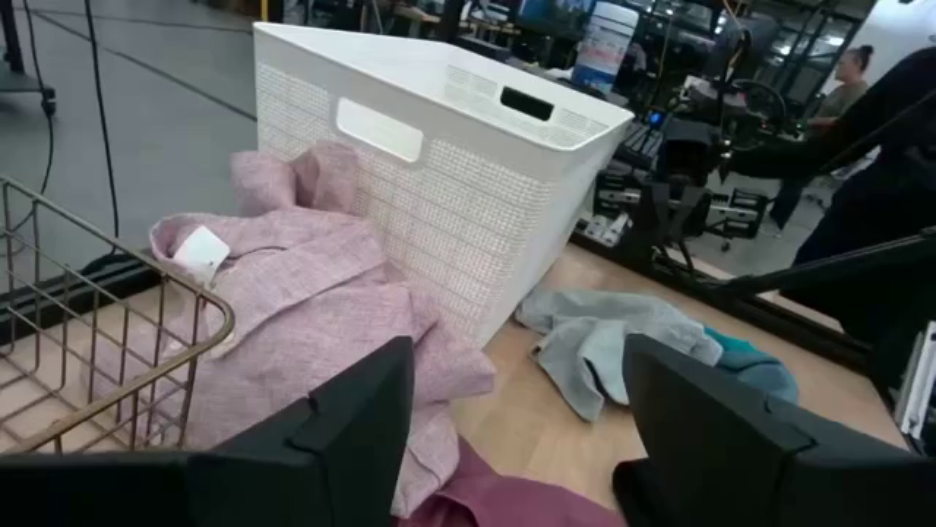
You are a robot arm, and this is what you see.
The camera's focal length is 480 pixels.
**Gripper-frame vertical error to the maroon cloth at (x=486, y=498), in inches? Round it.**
Down: 7 in.

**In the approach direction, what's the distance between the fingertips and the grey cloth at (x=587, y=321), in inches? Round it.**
14 in.

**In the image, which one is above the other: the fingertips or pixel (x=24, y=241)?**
Pixel (x=24, y=241).

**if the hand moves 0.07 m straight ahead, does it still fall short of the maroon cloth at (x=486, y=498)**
Yes.

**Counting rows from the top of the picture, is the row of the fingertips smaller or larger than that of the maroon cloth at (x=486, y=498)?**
Smaller.

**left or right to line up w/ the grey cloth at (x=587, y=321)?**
Right.

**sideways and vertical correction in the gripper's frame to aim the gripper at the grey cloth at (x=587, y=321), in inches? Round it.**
Right: 4 in / down: 6 in.

